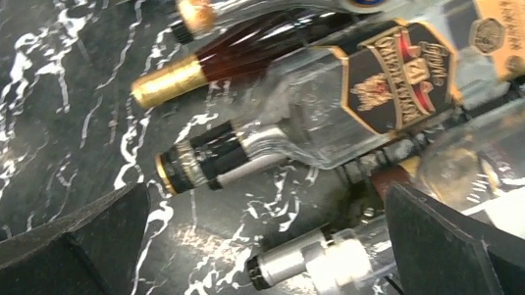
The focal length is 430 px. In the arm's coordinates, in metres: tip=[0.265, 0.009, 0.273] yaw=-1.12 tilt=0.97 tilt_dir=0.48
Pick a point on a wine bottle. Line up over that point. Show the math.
Wine bottle: at (385, 78)
Going straight down, the gripper lands at: (278, 180)
Error right in the image ~ 0.062 m
Error up in the image ~ 0.058 m
Image right, in the arm's axes = (cos(yaw), sin(yaw)) = (cos(-1.12), sin(-1.12)) = (0.436, -0.900)
Image up, in the arm's axes = (-sin(yaw), cos(yaw)) = (0.900, 0.436)
Move = error right * image right + error up * image up = 0.062 * (0.436, -0.900) + 0.058 * (0.900, 0.436) = (0.079, -0.031) m
New position = tip + move = (0.265, 0.009) + (0.079, -0.031) = (0.344, -0.022) m
Length of the move = sqrt(0.079**2 + (-0.031)**2) = 0.085 m
Already lined up (within 0.02 m)? 0.085 >= 0.02, so no
